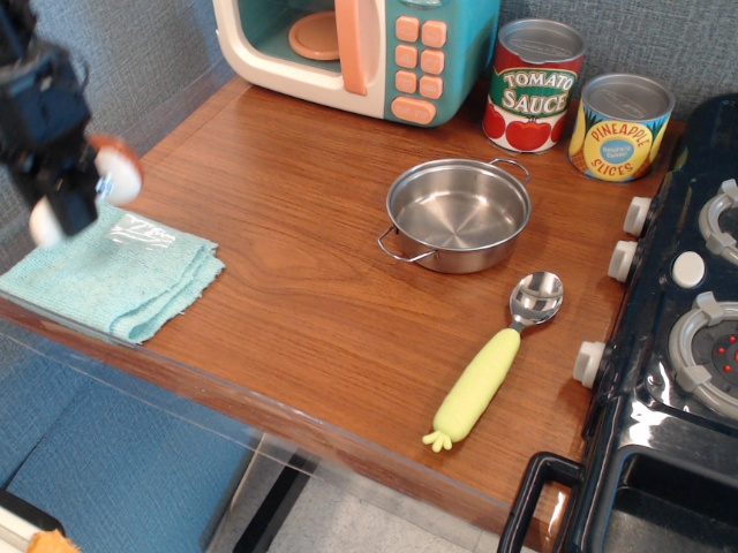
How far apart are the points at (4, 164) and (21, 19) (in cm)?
9.4
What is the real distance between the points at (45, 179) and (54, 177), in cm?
0.5
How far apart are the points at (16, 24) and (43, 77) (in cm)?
3.2
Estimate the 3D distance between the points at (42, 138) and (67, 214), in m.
0.048
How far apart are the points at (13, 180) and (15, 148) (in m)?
0.032
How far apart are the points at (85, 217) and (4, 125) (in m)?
0.074
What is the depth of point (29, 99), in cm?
39.1
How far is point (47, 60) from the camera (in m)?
0.394
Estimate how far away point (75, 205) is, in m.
0.439
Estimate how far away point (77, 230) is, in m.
0.441
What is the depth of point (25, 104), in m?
0.390
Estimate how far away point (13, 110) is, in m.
0.386
